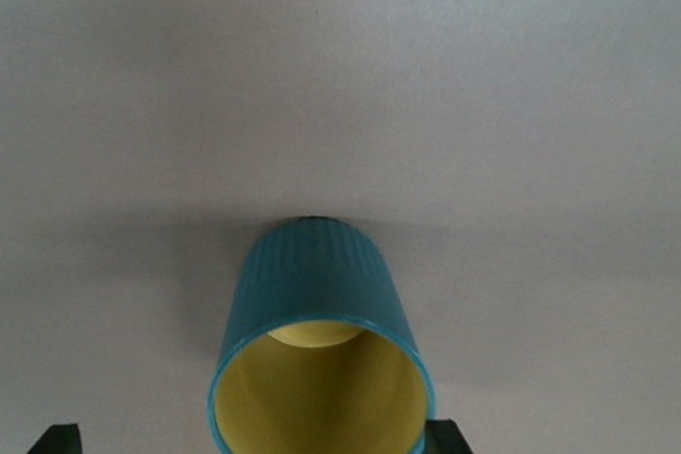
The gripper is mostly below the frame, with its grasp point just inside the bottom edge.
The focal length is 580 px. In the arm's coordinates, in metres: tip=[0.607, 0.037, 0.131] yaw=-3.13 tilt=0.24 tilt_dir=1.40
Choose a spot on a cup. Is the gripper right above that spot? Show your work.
Cup: at (319, 361)
Spot straight below the gripper: (278, 251)
Error right in the picture ≈ 0.019 m
Error up in the picture ≈ -0.054 m
Picture right, in the arm's axes = (cos(yaw), sin(yaw)) = (cos(-3.13), sin(-3.13)) = (-1.000, -0.012)
Picture up, in the arm's axes = (-sin(yaw), cos(yaw)) = (0.012, -1.000)
Move = error right × picture right + error up × picture up = 0.019 × (-1.000, -0.012) + (-0.054) × (0.012, -1.000) = (-0.020, 0.054) m
New position = tip + move = (0.607, 0.037) + (-0.020, 0.054) = (0.587, 0.091) m
Distance to move = √((-0.020)² + 0.054²) = 0.058 m
Lined up (within 0.02 m)? 0.058 ≥ 0.02, so no
